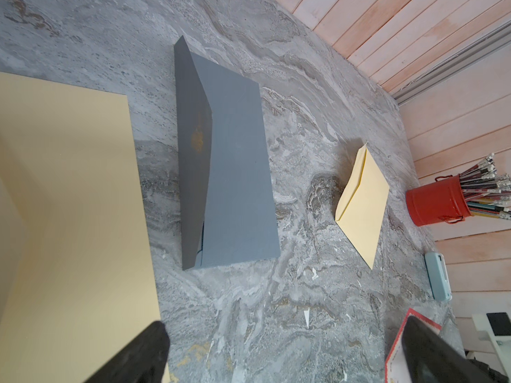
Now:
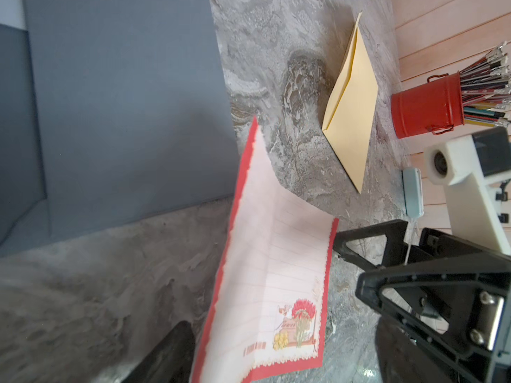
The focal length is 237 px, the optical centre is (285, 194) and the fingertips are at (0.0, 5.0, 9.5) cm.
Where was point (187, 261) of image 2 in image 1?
[248, 290]
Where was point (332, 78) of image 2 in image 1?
[343, 186]
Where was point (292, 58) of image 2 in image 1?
[314, 178]
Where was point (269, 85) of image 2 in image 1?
[298, 196]
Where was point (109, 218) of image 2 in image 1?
[220, 261]
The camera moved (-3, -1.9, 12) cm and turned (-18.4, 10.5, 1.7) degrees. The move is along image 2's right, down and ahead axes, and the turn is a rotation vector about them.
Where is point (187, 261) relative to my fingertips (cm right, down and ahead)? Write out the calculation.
In image 1: (248, 290)
Lens distortion: small, but non-square pixels can throw off triangulation
Depth by eye ≈ 12.3 cm
Right of the camera ≈ -5.1 cm
Down from the camera ≈ 3.3 cm
From the fingertips = (right, down, depth) - fingertips = (-5.1, 3.3, 12.3) - (0.0, 5.0, 9.5) = (-5.1, -1.7, 2.8) cm
Between the fingers? no
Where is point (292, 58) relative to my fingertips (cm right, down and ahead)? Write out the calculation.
In image 1: (314, 178)
Lens distortion: small, but non-square pixels can throw off triangulation
Depth by eye ≈ 21.4 cm
Right of the camera ≈ 0.6 cm
Down from the camera ≈ -11.5 cm
From the fingertips = (right, down, depth) - fingertips = (0.6, -11.5, 21.4) - (0.0, 5.0, 9.5) = (0.6, -16.5, 11.9) cm
Between the fingers? no
